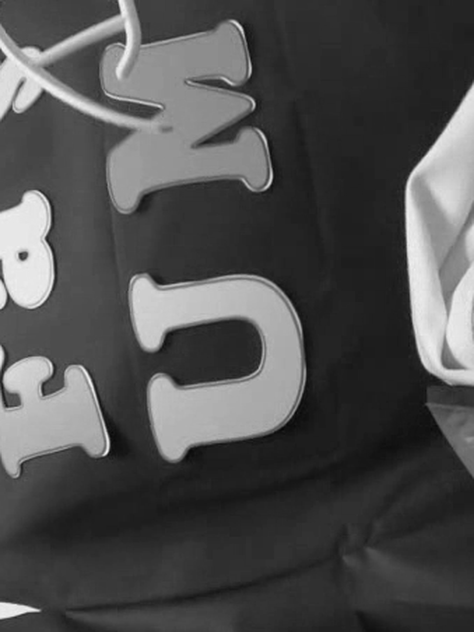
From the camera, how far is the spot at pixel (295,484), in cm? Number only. 80.9
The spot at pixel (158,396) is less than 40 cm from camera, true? no
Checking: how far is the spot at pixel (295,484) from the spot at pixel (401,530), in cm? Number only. 26.1
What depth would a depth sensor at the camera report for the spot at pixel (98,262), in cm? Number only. 75.0
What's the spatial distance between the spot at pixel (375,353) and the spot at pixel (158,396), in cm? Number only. 43.6
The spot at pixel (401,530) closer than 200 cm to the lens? yes
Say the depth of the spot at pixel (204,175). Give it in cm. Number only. 71.9
